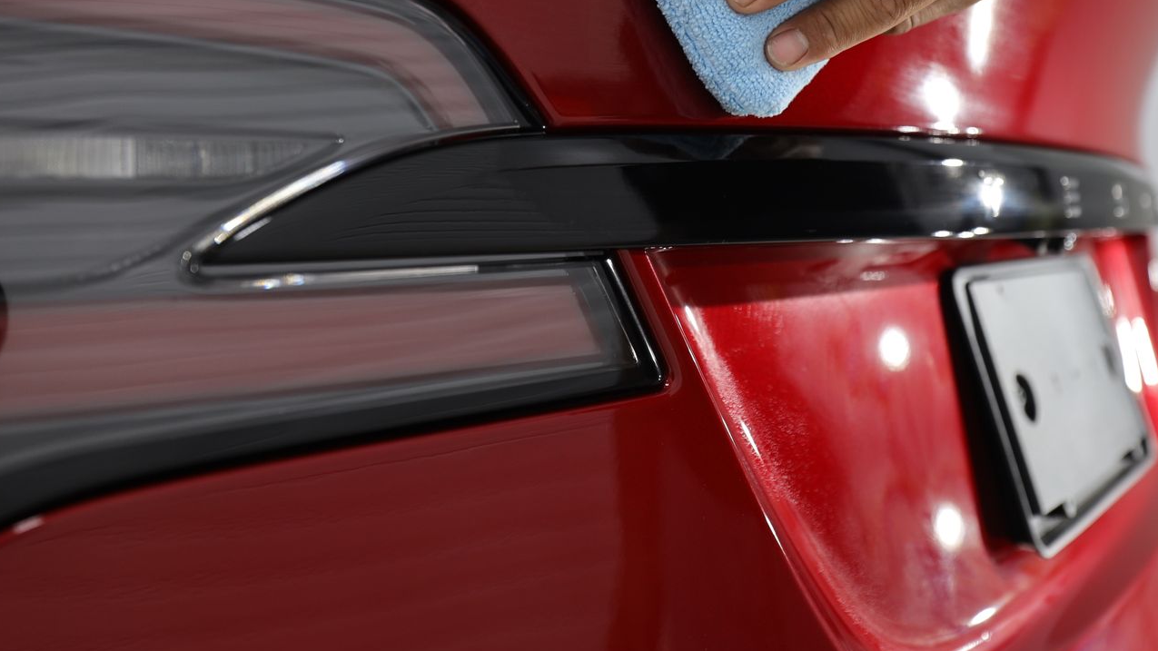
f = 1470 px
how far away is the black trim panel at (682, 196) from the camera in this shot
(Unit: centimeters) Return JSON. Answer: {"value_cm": 65.4}
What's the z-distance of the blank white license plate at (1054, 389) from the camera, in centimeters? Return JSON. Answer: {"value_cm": 89.9}
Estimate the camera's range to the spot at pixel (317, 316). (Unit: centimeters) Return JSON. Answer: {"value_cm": 55.7}
